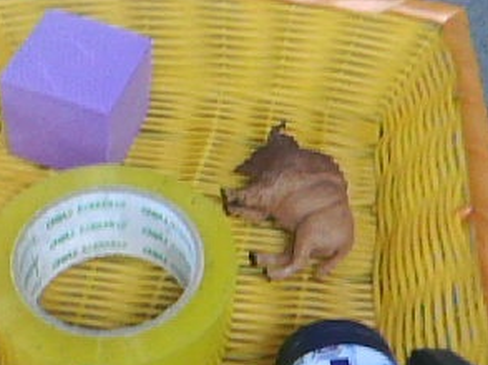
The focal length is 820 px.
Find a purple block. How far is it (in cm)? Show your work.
Location: (75, 82)
Edges: (51, 167), (96, 21)
Span in the image = sqrt((96 - 51)^2 + (167 - 21)^2) = 153 px
Actual span: about 8.1 cm
Depth = focal length * actual span / span in the image = 820 * 8.1 / 153 = 43.4 cm
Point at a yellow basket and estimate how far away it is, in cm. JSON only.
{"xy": [370, 78], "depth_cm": 47.1}
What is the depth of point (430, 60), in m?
0.451
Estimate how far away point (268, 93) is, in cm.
48.2
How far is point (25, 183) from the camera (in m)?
0.440
